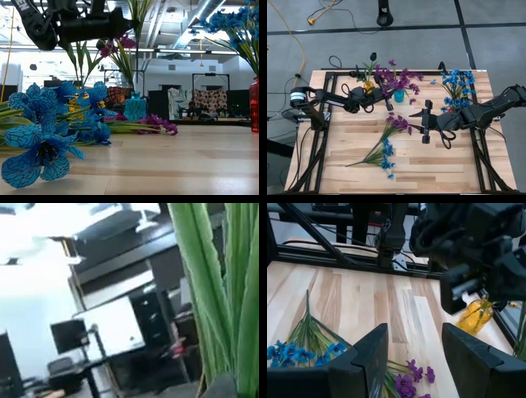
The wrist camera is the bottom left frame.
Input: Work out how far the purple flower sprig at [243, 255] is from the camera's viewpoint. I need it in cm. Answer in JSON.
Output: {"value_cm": 9.9}
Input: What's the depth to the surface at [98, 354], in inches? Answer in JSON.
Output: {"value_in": 170.5}
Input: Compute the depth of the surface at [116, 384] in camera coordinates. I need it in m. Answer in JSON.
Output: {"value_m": 5.375}
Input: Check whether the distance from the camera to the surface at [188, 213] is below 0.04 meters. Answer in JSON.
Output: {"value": false}
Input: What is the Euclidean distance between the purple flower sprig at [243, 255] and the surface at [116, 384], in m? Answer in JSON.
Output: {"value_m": 5.419}
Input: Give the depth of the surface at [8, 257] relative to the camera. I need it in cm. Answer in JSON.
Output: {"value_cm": 499.0}
